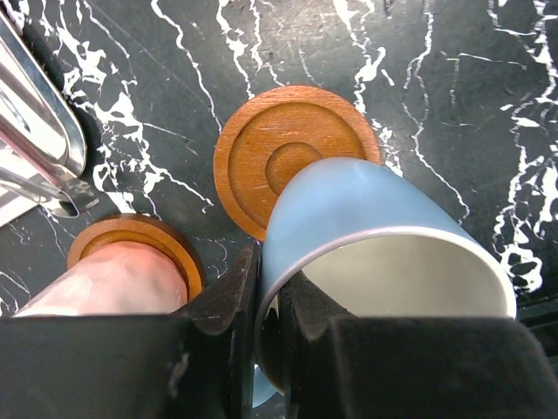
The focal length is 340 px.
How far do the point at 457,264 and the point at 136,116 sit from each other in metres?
0.21

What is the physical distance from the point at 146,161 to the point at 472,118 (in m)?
0.22

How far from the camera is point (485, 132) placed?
21.1 cm

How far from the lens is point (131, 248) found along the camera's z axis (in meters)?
0.24

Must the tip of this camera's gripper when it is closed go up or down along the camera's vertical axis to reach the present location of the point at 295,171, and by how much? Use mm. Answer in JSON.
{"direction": "up", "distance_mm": 46}

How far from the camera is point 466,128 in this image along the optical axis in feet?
0.69

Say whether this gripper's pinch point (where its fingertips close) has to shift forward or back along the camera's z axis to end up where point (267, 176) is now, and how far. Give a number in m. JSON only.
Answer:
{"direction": "forward", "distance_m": 0.081}

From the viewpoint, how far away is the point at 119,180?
0.819 ft

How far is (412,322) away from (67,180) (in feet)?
0.81

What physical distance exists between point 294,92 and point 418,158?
91 millimetres

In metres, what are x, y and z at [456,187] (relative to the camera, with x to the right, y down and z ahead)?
(0.122, -0.016, 0.226)

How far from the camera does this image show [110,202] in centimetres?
25.8

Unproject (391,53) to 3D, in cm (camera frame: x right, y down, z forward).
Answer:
(7.1, -9.3, 20.1)

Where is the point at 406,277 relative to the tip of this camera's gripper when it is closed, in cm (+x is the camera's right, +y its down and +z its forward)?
(6.4, 1.1, 0.8)

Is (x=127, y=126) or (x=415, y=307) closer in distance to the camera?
(x=415, y=307)

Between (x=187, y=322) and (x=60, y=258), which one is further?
(x=60, y=258)

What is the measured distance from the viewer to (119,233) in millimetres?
254

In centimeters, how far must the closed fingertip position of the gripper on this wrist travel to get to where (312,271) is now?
3.2

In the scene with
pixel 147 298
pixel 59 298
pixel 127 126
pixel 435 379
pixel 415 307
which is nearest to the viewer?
pixel 435 379

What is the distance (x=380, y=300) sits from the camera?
0.532 ft

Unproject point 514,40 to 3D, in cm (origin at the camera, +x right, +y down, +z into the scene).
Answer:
(13.7, -9.7, 19.1)

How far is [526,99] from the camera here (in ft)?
0.66

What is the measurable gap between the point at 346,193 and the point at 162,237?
0.17 meters

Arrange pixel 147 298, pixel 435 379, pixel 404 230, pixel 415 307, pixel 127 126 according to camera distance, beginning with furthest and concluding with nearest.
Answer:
pixel 127 126 → pixel 147 298 → pixel 415 307 → pixel 404 230 → pixel 435 379

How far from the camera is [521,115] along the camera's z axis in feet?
0.67

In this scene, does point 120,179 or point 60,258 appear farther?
point 60,258

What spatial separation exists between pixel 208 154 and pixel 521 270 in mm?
238
